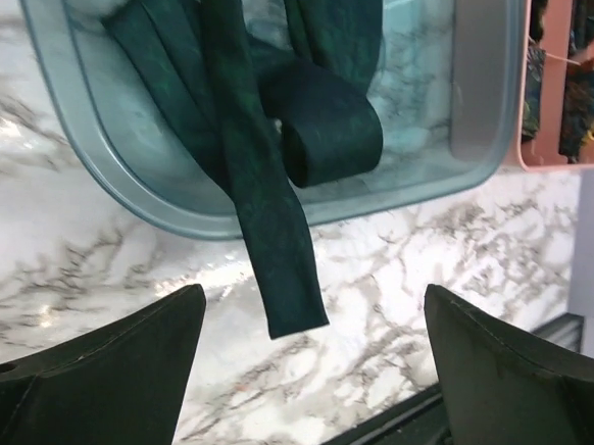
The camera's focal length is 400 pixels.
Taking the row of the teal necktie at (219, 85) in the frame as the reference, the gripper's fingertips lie below it.
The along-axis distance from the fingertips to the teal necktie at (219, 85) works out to 14 centimeters.
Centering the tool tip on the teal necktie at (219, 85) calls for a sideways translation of 6 centimeters to the left.
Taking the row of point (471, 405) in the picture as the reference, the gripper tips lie above it.
